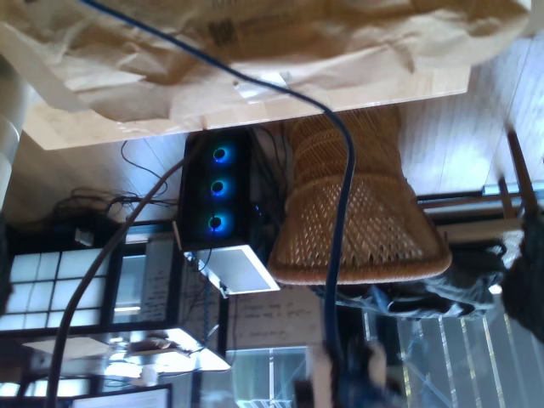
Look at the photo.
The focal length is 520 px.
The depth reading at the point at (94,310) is 8 ft.
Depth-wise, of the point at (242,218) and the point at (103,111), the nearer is the point at (103,111).
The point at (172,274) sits 6 ft from the camera.
